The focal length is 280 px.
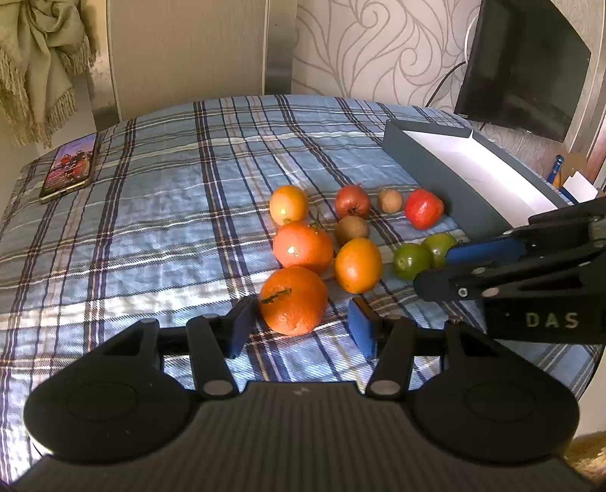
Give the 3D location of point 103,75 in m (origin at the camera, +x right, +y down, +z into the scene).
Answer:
(-0.349, -0.286, 0.342)

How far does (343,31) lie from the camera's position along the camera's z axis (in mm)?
483

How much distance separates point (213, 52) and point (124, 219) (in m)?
0.365

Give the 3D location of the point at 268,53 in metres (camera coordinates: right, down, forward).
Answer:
(-0.061, -0.333, 0.430)

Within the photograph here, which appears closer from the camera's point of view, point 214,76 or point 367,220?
point 367,220

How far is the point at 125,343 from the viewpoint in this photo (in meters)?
0.074

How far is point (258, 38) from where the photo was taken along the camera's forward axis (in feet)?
1.351

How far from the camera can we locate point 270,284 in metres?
0.152

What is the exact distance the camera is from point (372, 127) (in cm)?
40.9

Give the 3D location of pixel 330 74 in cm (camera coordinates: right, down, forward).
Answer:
(6.2, -36.0, 54.9)

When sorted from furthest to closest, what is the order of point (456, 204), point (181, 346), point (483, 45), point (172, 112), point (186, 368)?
point (483, 45), point (172, 112), point (456, 204), point (186, 368), point (181, 346)

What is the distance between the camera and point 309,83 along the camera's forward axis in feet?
1.816

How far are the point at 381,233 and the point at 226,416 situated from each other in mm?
198

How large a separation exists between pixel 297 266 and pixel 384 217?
0.110 m

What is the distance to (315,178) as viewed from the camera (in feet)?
0.907

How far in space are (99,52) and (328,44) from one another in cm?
45.3

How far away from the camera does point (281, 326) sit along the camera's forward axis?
0.143 m

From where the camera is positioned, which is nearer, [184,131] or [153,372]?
[153,372]

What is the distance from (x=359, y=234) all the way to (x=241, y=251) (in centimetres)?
8.5

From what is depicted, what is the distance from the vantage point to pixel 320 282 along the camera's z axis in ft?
0.509

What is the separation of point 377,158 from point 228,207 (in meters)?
0.193

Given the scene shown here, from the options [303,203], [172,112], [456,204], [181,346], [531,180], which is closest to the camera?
[181,346]

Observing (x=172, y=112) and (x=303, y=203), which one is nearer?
(x=303, y=203)
